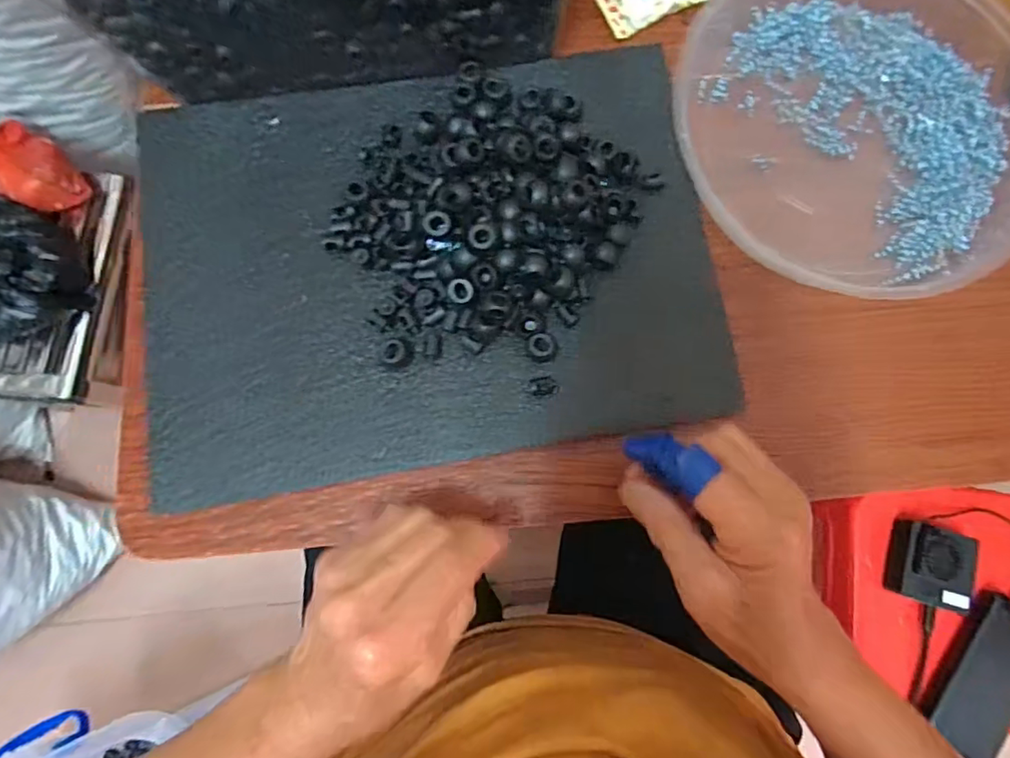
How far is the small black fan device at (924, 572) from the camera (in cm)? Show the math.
Edges: (886, 555), (976, 574)
Physical span ~ 9.4 cm
Span in the image = sqrt((976 - 886)**2 + (574 - 555)**2) = 92 px
Focal length ~ 540 px
Depth = focal length * physical span / span in the image = 540 * 9.4 / 92 = 55.2 cm
